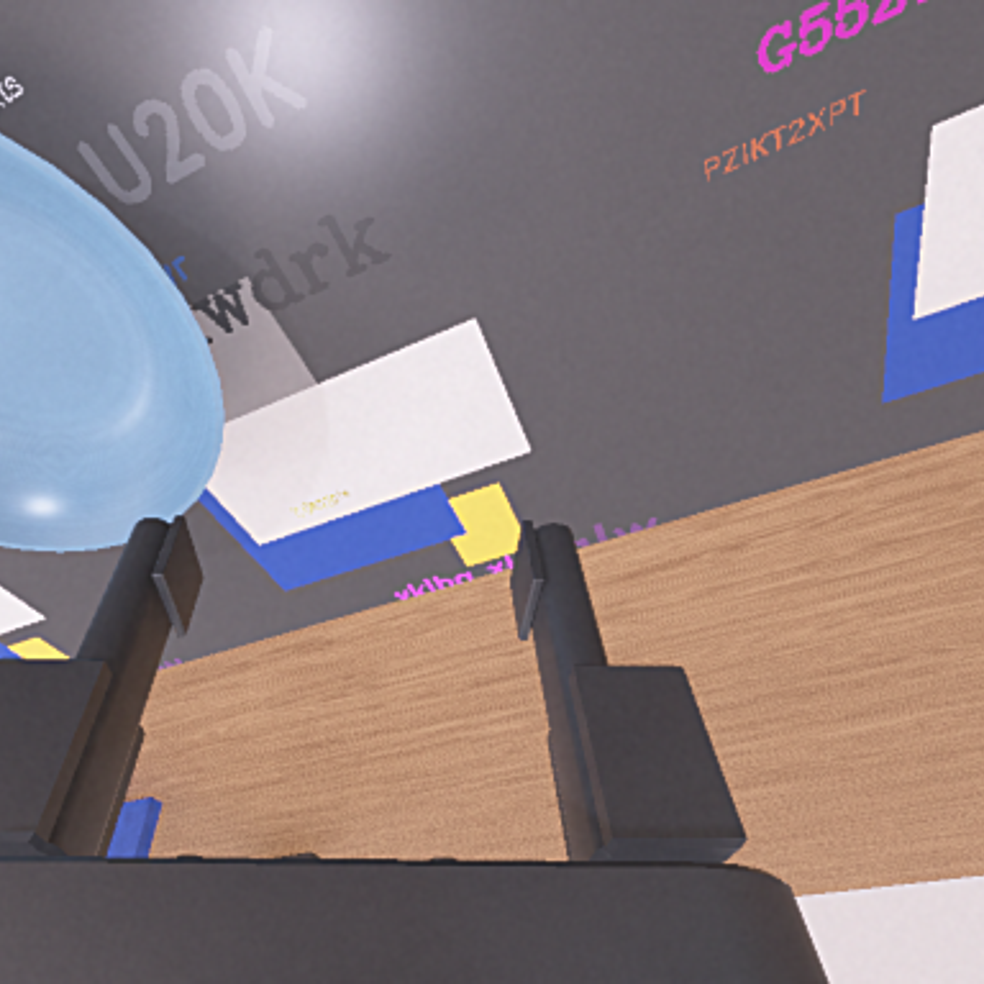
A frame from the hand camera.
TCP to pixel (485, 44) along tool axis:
4.9 inches
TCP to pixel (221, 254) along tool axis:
4.9 inches
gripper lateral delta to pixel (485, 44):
Right by 1.4 inches
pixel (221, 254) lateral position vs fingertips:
Left by 2.2 inches
